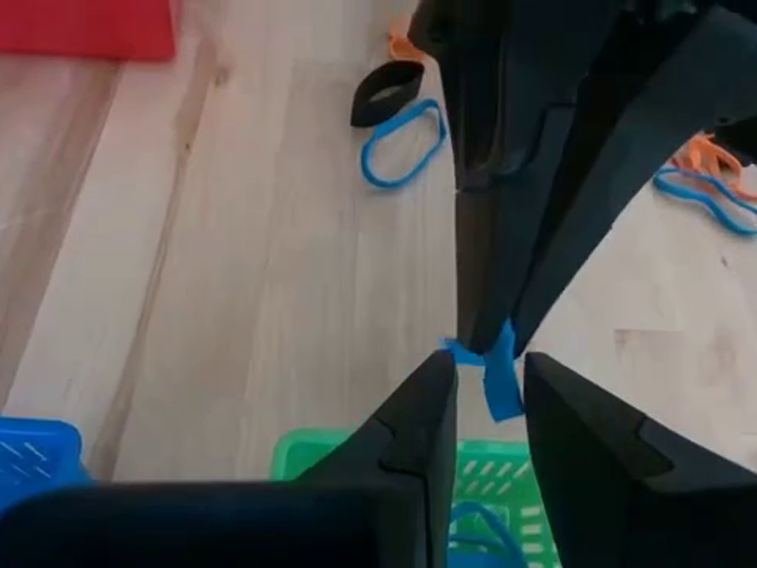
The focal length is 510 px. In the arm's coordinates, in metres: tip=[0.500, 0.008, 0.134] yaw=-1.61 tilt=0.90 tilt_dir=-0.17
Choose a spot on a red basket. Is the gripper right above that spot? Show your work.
Red basket: pixel (100, 29)
Spot straight below the gripper: (491, 371)
Gap right in the image ≈ -0.185 m
Gap up in the image ≈ 0.220 m
Image right, in the arm's axes = (cos(yaw), sin(yaw)) = (cos(-1.61), sin(-1.61)) = (-0.039, -0.999)
Image up, in the arm's axes = (-sin(yaw), cos(yaw)) = (0.999, -0.039)
Move = gap right * image right + gap up * image up = -0.185 * (-0.039, -0.999) + 0.220 * (0.999, -0.039) = (0.227, 0.176) m
Target = tip + move = (0.500, 0.008) + (0.227, 0.176) = (0.727, 0.184) m
Distance to move = sqrt(0.227^2 + 0.176^2) = 0.287 m
Lined up (within 0.02 m)? 0.287 >= 0.02, so no
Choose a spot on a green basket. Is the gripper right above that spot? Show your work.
Green basket: pixel (495, 480)
Spot straight below the gripper: (491, 371)
Gap right in the image ≈ 0.029 m
Gap up in the image ≈ -0.003 m
Image right, in the arm's axes = (cos(yaw), sin(yaw)) = (cos(-1.61), sin(-1.61)) = (-0.039, -0.999)
Image up, in the arm's axes = (-sin(yaw), cos(yaw)) = (0.999, -0.039)
Move = gap right * image right + gap up * image up = 0.029 * (-0.039, -0.999) + (-0.003) * (0.999, -0.039) = (-0.004, -0.029) m
Target = tip + move = (0.500, 0.008) + (-0.004, -0.029) = (0.496, -0.021) m
Distance to move = sqrt((-0.004)^2 + (-0.029)^2) = 0.029 m
Lined up (within 0.02 m)? 0.029 >= 0.02, so no
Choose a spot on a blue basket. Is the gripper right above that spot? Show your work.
Blue basket: pixel (5, 458)
Spot straight below the gripper: (491, 371)
Gap right in the image ≈ -0.146 m
Gap up in the image ≈ -0.003 m
Image right, in the arm's axes = (cos(yaw), sin(yaw)) = (cos(-1.61), sin(-1.61)) = (-0.039, -0.999)
Image up, in the arm's axes = (-sin(yaw), cos(yaw)) = (0.999, -0.039)
Move = gap right * image right + gap up * image up = -0.146 * (-0.039, -0.999) + (-0.003) * (0.999, -0.039) = (0.003, 0.146) m
Target = tip + move = (0.500, 0.008) + (0.003, 0.146) = (0.503, 0.154) m
Distance to move = sqrt(0.003^2 + 0.146^2) = 0.146 m
Lined up (within 0.02 m)? 0.146 >= 0.02, so no
